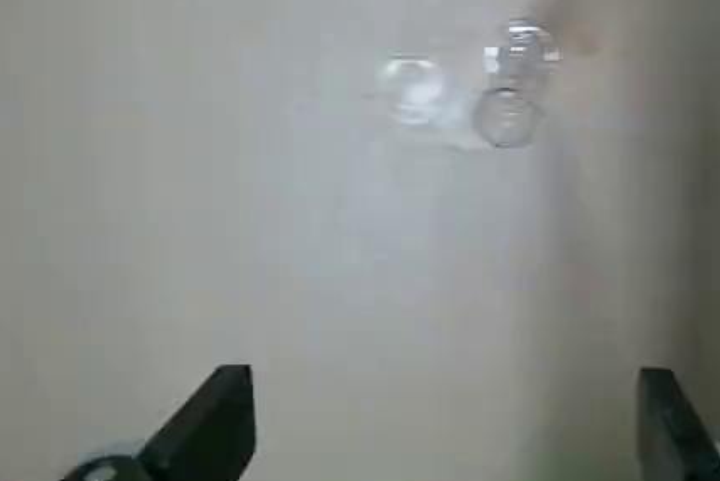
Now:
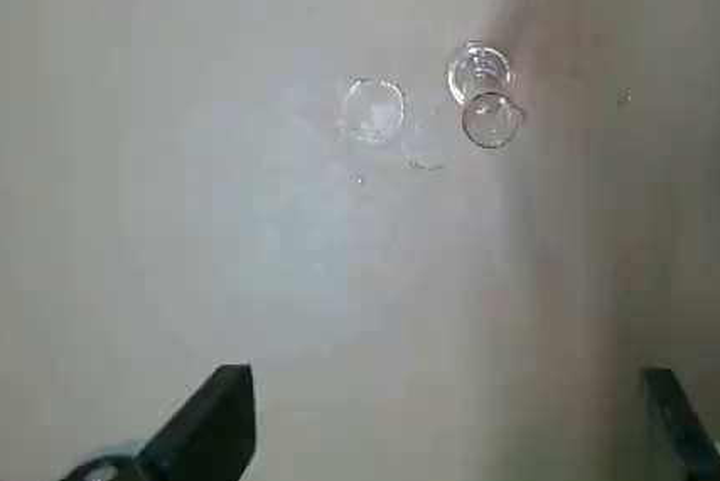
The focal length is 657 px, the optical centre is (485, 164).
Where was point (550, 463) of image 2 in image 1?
[587, 457]
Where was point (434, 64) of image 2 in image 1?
[476, 41]
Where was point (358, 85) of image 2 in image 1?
[395, 63]
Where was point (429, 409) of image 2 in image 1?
[463, 394]
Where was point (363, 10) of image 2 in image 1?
out of view
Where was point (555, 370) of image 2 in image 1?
[595, 365]
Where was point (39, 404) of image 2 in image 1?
[96, 362]
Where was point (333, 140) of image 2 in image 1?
[370, 120]
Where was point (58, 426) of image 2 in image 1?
[113, 384]
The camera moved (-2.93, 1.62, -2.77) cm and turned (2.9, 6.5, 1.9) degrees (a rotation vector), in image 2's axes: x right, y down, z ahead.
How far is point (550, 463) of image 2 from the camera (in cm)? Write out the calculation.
In image 1: (587, 457)
Lens distortion: small
With the camera's turn undone = (587, 457) rotated by (-2.9, -6.5, -1.9) degrees = (523, 492)
Disparity in y = 492 - 463 = 29 px
Pixels from centre = 492 - 164 = 328 px
Depth = (focal length * move down - pixels from centre * move ahead) / disparity = (657 * 1.62 - 328 * (-2.77)) / 29 = (1064.34 - (-908.56)) / 29 = 1972.9 / 29 = 68.0 cm
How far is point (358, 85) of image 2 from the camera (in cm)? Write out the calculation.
In image 1: (395, 63)
Lens distortion: small
With the camera's turn undone = (395, 63) rotated by (-2.9, -6.5, -1.9) degrees = (316, 99)
Disparity in x = 316 - 358 = -42 px
Pixels from centre = 316 - 485 = -169 px
Depth = (focal length * move right - pixels from centre * move ahead) / disparity = (657 * (-2.93) - (-169) * (-2.77)) / (-42) = (-1925.01 - 468.13) / (-42) = -2393.14 / (-42) = 57.0 cm
